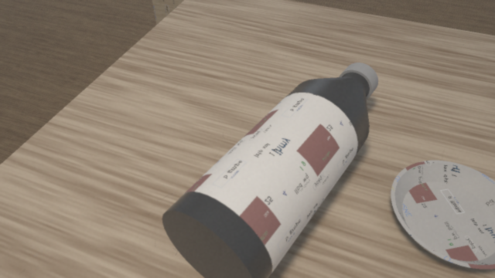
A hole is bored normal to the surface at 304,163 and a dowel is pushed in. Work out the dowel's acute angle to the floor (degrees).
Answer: about 55 degrees
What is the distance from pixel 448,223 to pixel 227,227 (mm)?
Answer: about 161 mm
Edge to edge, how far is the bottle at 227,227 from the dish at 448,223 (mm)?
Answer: about 31 mm
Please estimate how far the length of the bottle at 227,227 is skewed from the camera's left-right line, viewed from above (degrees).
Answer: about 54 degrees
